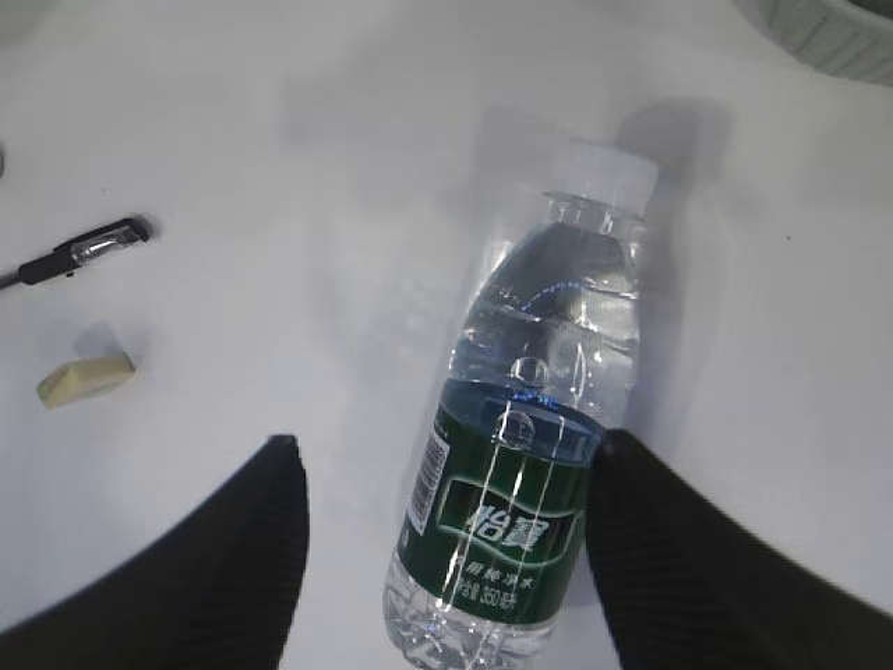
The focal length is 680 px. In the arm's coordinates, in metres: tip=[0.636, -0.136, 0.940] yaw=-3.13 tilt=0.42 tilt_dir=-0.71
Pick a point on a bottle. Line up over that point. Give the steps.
Bottle: pixel (537, 447)
Where the gripper would land: (532, 347)
Gap right in the picture ≈ 0.003 m
Gap up in the picture ≈ -0.029 m
Picture right, in the arm's axes = (cos(yaw), sin(yaw)) = (cos(-3.13), sin(-3.13)) = (-1.000, -0.012)
Picture up, in the arm's axes = (-sin(yaw), cos(yaw)) = (0.012, -1.000)
Move = gap right · picture right + gap up · picture up = 0.003 · (-1.000, -0.012) + (-0.029) · (0.012, -1.000) = (-0.003, 0.029) m
New position = tip + move = (0.636, -0.136) + (-0.003, 0.029) = (0.633, -0.107) m
Length of the move = √((-0.003)² + 0.029²) = 0.029 m
Lined up already (within 0.02 m)? 0.029 ≥ 0.02, so no
